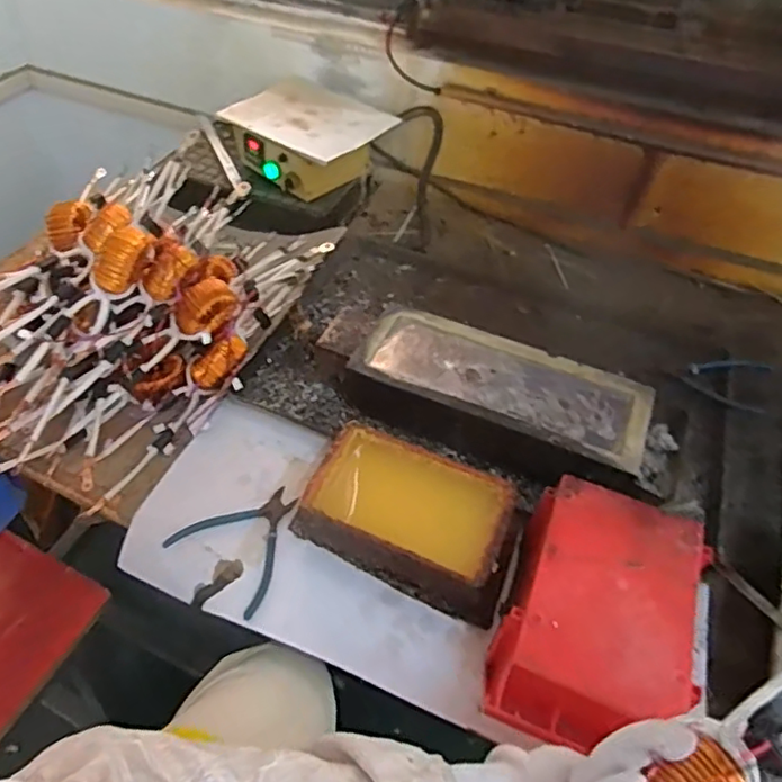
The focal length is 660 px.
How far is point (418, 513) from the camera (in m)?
0.69
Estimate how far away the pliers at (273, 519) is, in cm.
72.4
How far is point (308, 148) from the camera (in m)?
1.11
